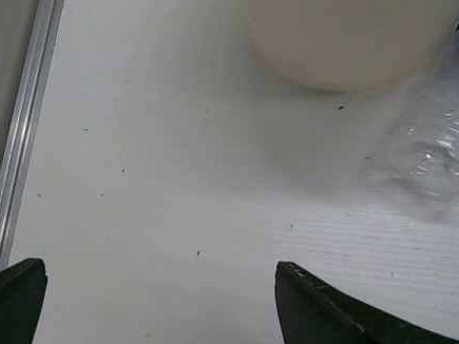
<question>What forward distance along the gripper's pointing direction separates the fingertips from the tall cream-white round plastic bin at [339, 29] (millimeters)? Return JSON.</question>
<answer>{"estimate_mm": 158}</answer>
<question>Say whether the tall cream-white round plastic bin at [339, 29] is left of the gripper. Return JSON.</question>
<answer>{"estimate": false}</answer>
